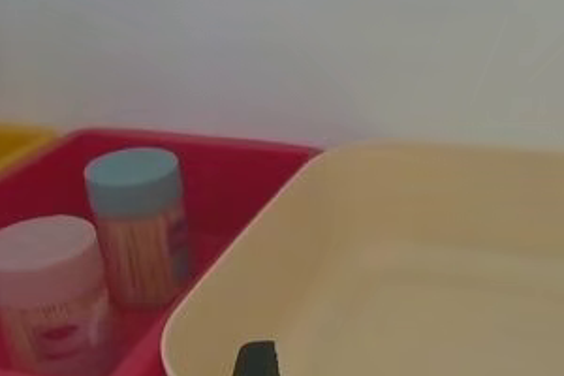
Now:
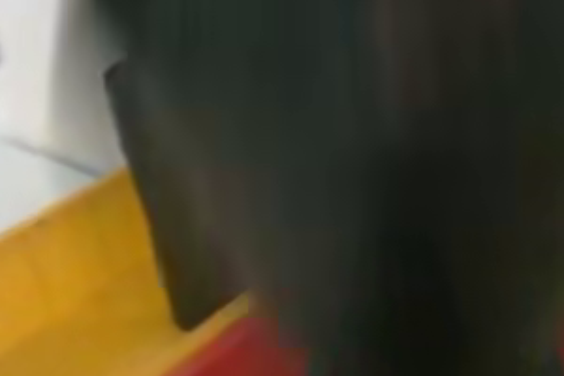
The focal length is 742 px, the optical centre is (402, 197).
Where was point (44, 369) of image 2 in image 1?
out of view
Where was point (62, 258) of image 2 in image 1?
out of view
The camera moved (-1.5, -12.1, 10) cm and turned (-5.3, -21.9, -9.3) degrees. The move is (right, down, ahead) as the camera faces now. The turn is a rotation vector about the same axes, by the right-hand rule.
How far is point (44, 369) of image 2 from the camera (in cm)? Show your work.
Same point in image 1: out of view, so can't triangulate
Estimated depth ≈ 41.7 cm
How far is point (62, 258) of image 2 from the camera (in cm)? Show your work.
Same point in image 1: out of view, so can't triangulate
Estimated depth ≈ 43.2 cm
